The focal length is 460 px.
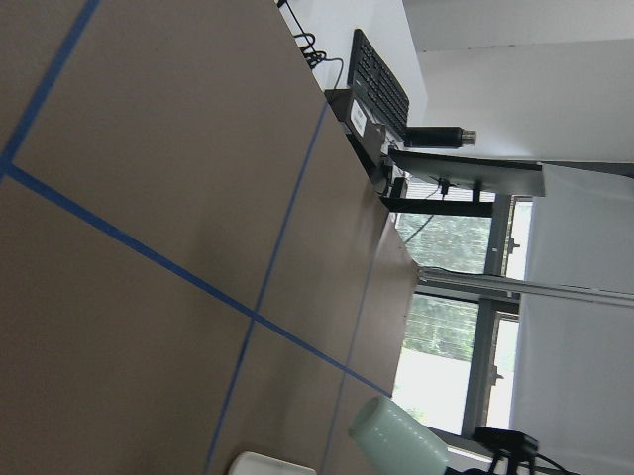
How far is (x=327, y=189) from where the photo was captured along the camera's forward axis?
0.845 metres

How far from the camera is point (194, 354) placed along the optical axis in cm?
57.4

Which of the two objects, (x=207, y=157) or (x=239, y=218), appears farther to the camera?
(x=239, y=218)

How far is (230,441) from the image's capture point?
658 mm

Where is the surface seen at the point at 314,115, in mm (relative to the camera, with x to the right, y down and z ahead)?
(-4, -209, 773)

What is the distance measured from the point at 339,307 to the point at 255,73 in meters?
0.501

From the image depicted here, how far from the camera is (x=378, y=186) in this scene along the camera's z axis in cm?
124.1

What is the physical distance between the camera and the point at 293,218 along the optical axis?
75.0cm

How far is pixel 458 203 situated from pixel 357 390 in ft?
1.760

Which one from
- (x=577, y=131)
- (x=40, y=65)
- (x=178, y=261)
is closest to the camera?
(x=40, y=65)

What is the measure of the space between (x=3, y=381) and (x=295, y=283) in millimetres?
462

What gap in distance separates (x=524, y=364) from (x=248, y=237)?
85.74 inches

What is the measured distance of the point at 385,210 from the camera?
112.7 centimetres

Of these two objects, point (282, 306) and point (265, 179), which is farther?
point (282, 306)

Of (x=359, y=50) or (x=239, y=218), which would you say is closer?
(x=239, y=218)

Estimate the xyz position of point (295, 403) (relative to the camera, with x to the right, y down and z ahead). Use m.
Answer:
(-0.038, 0.293, 0.820)

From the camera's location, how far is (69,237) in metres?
0.412

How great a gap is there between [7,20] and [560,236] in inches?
110.60

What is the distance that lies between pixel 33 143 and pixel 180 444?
1.274 feet

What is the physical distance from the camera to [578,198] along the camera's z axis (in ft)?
8.768

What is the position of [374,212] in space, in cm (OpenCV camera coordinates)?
(13.5, -6.3, 106.8)

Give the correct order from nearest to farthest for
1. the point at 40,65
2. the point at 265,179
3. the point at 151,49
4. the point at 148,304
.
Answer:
the point at 40,65
the point at 151,49
the point at 148,304
the point at 265,179

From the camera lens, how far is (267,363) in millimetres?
725
